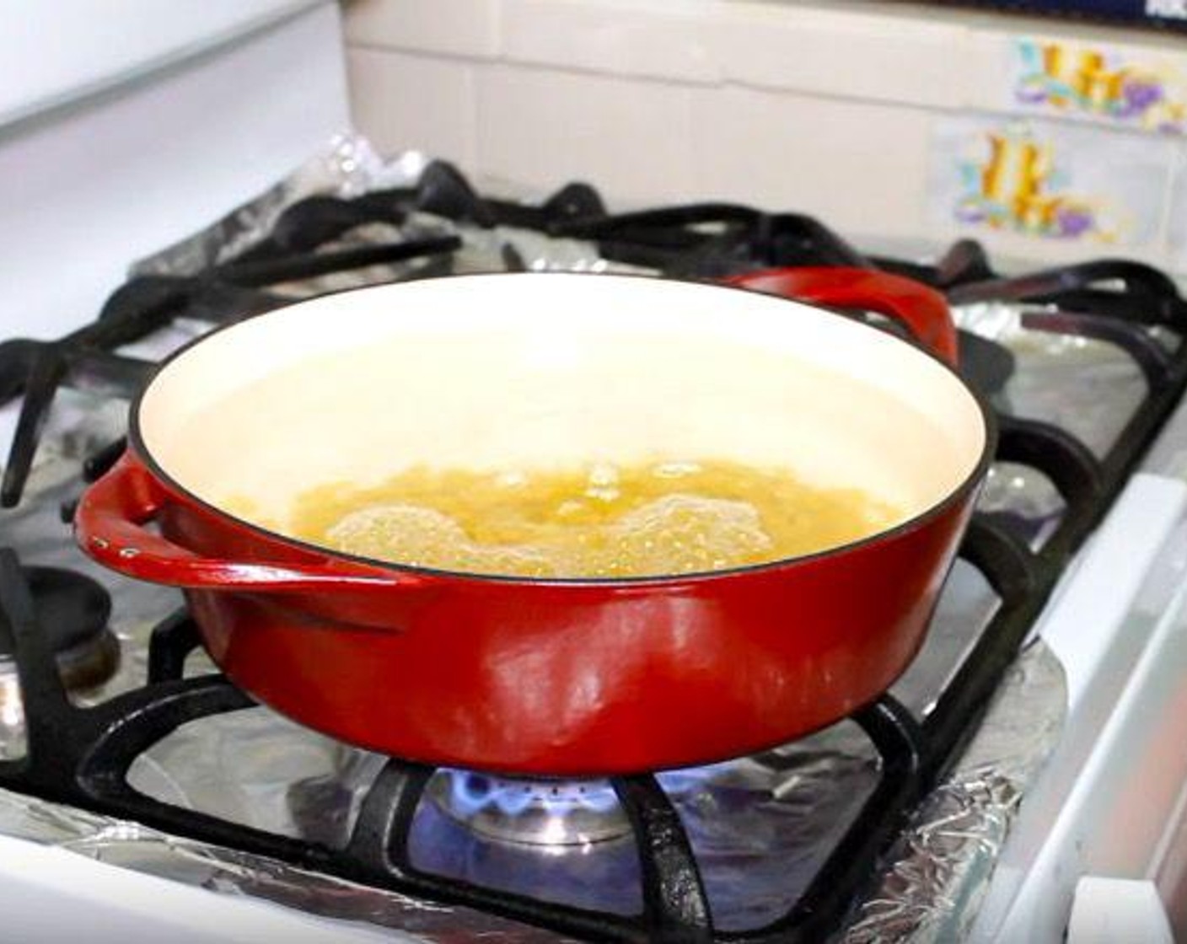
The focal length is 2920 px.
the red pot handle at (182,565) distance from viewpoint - 844 millimeters
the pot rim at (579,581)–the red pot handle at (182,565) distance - 115 millimeters
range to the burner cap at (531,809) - 942 millimeters
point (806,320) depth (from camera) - 1059 millimeters
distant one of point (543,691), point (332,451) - point (332,451)
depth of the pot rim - 840 millimeters
